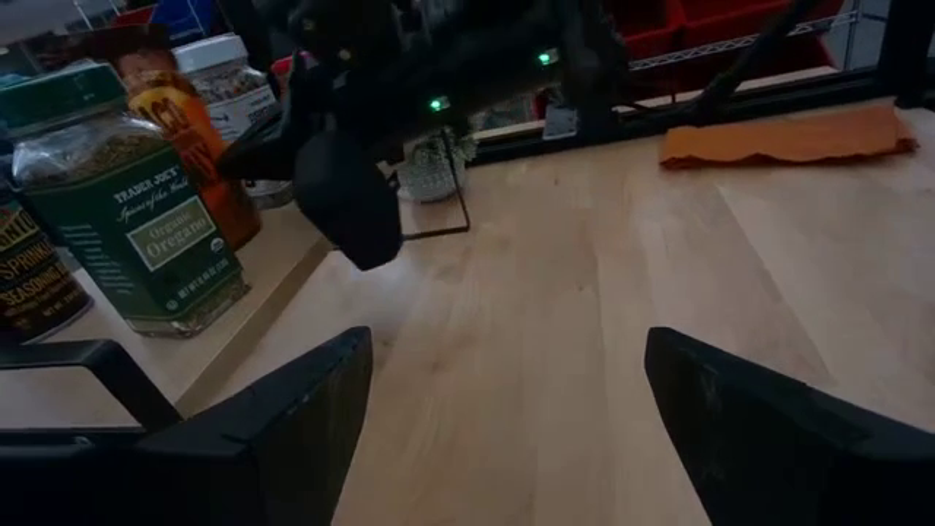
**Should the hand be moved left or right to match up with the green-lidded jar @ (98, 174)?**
left

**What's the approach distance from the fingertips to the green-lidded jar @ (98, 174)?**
7.2 centimeters

